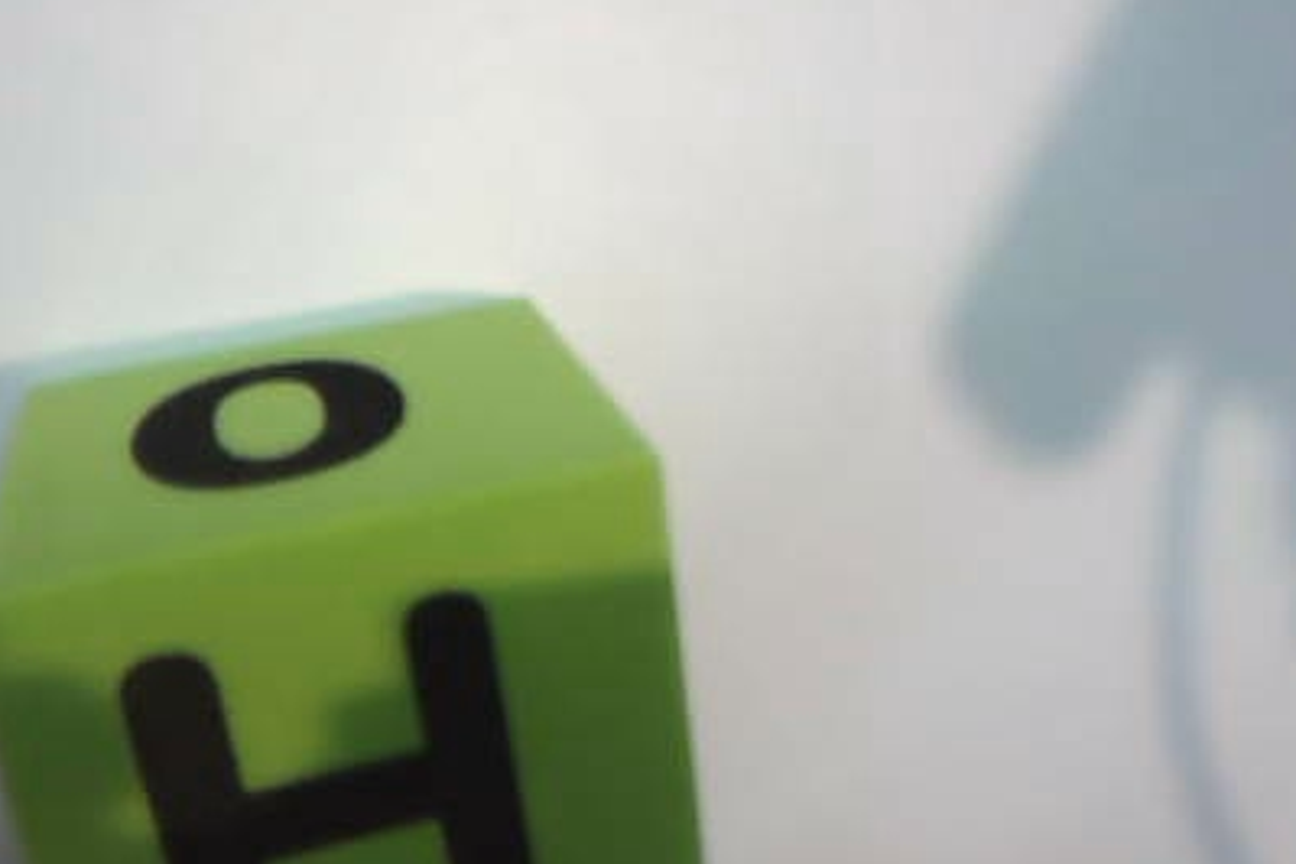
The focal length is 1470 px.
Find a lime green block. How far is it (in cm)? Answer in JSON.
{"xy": [271, 583], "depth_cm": 10.5}
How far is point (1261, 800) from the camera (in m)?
0.206
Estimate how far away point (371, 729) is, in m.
0.111
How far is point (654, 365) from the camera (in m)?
0.162
